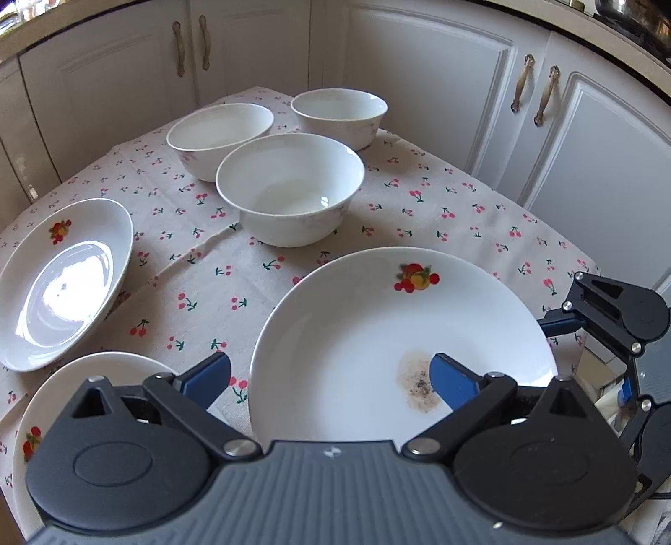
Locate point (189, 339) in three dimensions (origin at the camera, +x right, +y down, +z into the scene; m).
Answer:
(-0.096, 0.039, 0.192)

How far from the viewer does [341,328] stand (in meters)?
0.192

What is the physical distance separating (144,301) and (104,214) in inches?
4.34

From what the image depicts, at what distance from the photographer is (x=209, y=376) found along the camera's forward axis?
0.376ft

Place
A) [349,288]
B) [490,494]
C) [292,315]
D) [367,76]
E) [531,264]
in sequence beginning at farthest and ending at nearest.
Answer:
1. [367,76]
2. [531,264]
3. [349,288]
4. [292,315]
5. [490,494]

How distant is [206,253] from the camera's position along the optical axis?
0.235 m

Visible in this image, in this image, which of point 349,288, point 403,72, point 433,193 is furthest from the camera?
point 403,72

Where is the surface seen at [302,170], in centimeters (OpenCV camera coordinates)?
(-2.6, -9.7, 26.0)

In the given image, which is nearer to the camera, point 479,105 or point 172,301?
point 172,301

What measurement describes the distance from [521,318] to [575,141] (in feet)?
1.777

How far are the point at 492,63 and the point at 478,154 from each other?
23.2cm

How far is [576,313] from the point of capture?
0.534ft

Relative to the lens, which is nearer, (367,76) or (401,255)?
(401,255)

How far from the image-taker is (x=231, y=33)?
1.779 feet

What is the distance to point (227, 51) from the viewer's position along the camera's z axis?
574mm

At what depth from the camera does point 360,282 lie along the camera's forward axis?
199 millimetres

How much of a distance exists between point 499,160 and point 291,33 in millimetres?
648

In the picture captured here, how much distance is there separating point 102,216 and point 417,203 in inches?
11.94

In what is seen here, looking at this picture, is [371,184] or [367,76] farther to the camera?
[367,76]

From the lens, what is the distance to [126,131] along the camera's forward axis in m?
0.522

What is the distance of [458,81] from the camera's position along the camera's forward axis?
0.555m

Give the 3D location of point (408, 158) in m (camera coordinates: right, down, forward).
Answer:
(0.088, -0.143, 0.335)

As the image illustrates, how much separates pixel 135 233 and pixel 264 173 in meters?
0.135
